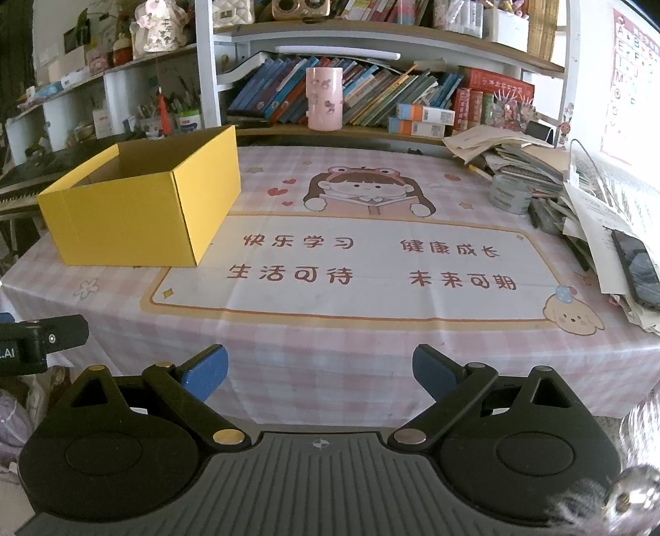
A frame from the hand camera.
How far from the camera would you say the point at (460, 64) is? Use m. It's roughly 0.694 m from the lens.
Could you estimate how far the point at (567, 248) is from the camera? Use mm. Looks like 382 mm.
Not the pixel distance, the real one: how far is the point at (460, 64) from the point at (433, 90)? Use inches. It's about 7.8 in.
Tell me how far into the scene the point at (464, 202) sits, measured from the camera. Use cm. The depth is 48.2 cm.
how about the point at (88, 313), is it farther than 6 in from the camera Yes
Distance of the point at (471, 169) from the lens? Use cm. Approximately 62.9 cm.
